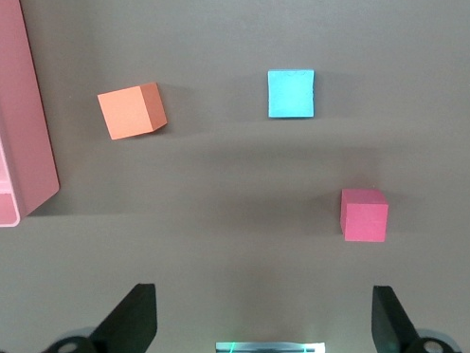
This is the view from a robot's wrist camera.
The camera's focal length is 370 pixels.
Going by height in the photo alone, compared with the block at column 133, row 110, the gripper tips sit lower.
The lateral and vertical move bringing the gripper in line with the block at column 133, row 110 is 19 cm left and 9 cm up.
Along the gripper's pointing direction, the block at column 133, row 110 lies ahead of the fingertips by 32 cm.
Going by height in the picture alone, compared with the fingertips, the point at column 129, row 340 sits lower.
